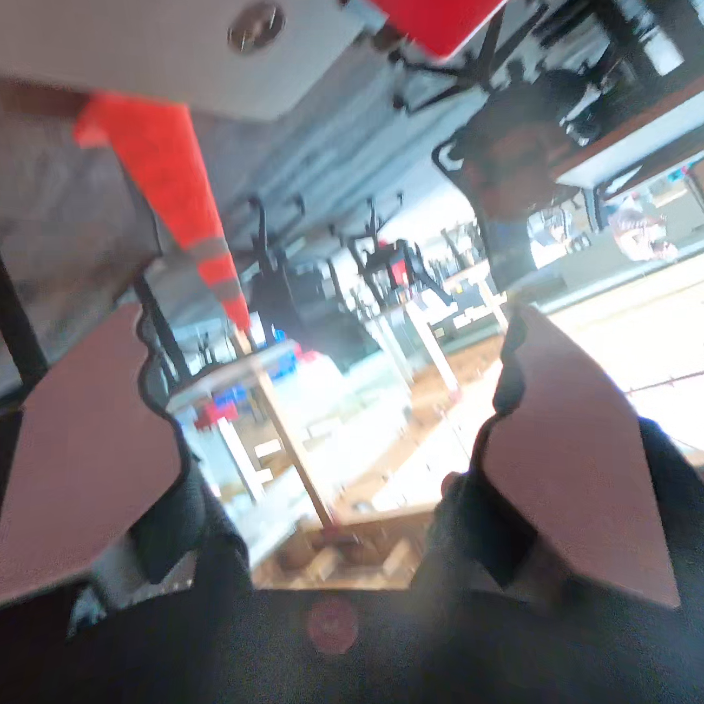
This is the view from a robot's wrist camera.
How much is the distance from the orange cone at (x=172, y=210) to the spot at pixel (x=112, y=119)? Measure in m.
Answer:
~0.25 m
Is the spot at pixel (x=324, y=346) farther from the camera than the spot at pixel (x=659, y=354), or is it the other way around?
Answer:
the spot at pixel (x=659, y=354)
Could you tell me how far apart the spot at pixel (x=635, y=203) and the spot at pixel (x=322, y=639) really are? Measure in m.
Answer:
~4.71 m
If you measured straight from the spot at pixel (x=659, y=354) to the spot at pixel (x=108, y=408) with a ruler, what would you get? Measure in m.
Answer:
~6.09 m
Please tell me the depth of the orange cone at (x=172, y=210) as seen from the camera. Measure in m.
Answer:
~1.12 m
